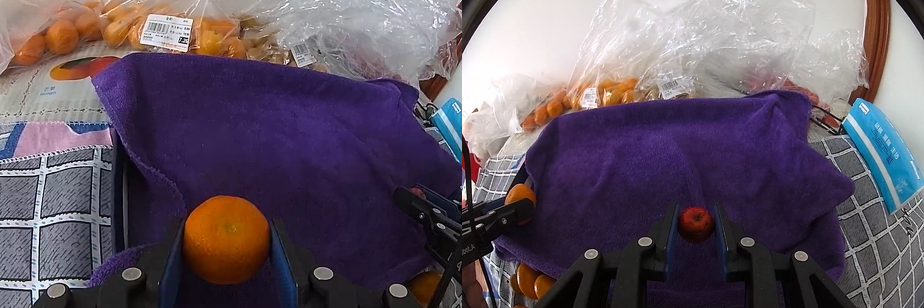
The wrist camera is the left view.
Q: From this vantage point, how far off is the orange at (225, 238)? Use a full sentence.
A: The orange at (225, 238) has a depth from the camera of 9.7 cm.
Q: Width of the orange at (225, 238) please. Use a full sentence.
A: For the orange at (225, 238), the width is 3.6 cm.
